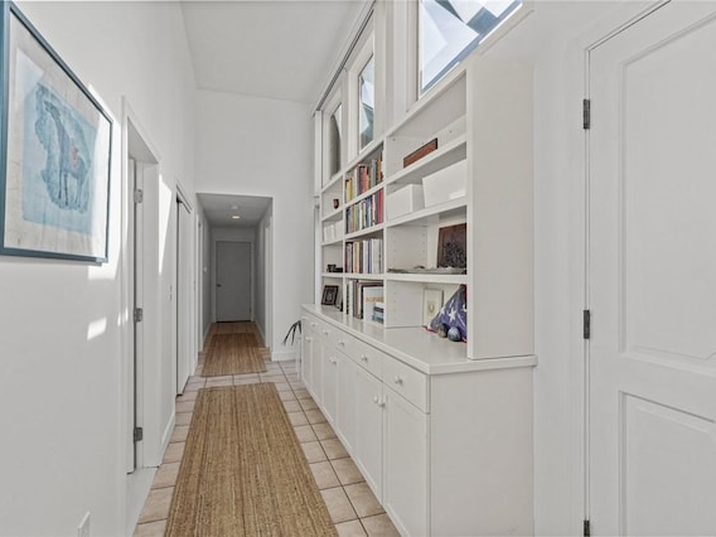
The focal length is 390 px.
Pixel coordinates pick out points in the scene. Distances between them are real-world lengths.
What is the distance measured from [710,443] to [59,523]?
5.94ft

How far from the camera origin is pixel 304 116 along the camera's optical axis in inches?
208

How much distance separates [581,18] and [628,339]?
1141mm

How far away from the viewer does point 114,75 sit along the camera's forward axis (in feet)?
4.89

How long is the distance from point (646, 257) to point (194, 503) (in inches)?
90.0

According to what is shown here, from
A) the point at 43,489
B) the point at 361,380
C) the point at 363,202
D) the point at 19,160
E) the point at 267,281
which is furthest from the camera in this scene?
the point at 267,281

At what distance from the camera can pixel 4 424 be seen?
81 centimetres

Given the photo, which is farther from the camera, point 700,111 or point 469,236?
point 469,236

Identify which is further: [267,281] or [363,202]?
[267,281]

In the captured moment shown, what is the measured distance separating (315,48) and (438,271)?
3135 millimetres

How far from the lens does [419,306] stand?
95.6 inches

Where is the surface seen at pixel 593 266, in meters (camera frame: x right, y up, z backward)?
(0.84, 0.01, -1.42)

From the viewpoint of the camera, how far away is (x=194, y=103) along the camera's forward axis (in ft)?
15.1

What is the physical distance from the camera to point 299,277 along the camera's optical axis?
524 centimetres

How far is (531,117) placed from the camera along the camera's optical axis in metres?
1.65

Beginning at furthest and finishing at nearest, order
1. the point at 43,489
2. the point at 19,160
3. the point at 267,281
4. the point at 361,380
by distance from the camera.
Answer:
the point at 267,281 → the point at 361,380 → the point at 43,489 → the point at 19,160

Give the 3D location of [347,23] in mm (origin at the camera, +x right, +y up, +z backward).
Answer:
(-102, 2249, -3571)

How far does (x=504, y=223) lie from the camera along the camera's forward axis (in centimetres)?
162

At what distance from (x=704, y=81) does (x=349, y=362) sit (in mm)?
1968

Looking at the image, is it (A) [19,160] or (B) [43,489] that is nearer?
(A) [19,160]

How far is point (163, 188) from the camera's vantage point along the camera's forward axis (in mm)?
2619

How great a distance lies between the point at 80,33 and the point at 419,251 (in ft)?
6.13

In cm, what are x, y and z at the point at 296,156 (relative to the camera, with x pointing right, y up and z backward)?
(-83, 151, -525)
